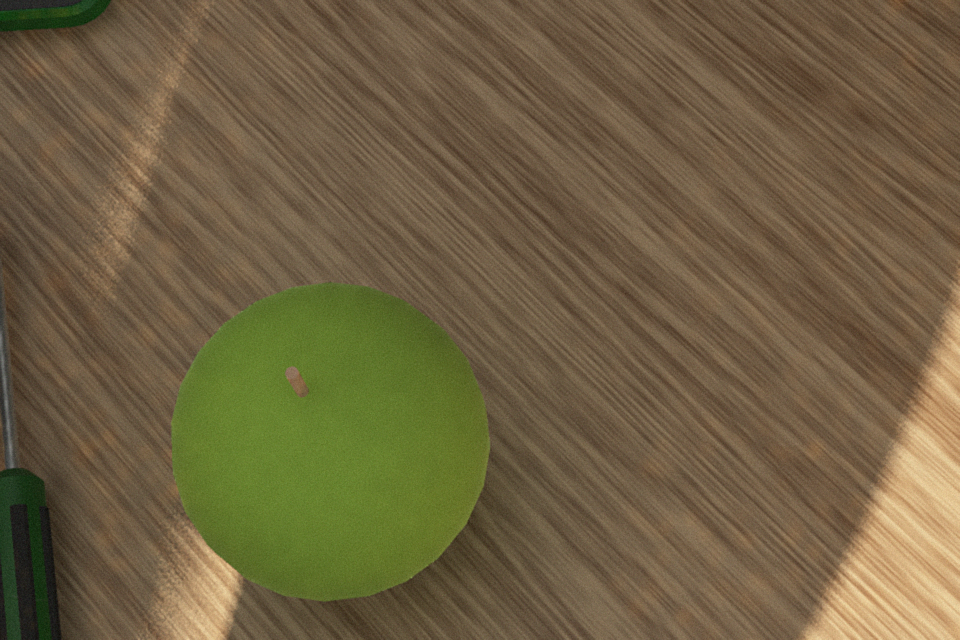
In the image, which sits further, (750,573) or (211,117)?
(211,117)

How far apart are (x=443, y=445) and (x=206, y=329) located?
3.66 inches

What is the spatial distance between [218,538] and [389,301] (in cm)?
5.9

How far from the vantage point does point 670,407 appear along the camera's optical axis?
0.379 metres

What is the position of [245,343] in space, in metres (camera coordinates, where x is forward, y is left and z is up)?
(0.332, 0.047, -0.005)

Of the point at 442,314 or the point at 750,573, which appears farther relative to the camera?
the point at 442,314

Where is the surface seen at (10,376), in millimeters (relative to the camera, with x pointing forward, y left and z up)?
(389, 109, -13)

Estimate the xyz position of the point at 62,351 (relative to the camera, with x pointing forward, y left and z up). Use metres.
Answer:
(0.399, 0.100, -0.008)

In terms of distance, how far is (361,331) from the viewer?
33.0 cm

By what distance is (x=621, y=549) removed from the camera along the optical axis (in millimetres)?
367

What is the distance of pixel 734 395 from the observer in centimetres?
37.8

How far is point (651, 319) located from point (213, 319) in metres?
0.104

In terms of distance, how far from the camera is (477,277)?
1.298 ft

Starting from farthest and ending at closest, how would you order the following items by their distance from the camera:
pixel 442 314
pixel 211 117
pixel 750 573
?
pixel 211 117 → pixel 442 314 → pixel 750 573

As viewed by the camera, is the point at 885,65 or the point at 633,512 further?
the point at 885,65

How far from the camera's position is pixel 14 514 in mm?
369

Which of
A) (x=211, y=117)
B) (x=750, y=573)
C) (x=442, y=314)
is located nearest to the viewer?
(x=750, y=573)

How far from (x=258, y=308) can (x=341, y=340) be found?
0.075 ft

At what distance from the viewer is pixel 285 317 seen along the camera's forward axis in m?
0.334

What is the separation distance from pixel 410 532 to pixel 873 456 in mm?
109

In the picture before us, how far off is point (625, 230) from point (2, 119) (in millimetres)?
162

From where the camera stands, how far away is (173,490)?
38.3 cm

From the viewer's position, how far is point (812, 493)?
0.368m
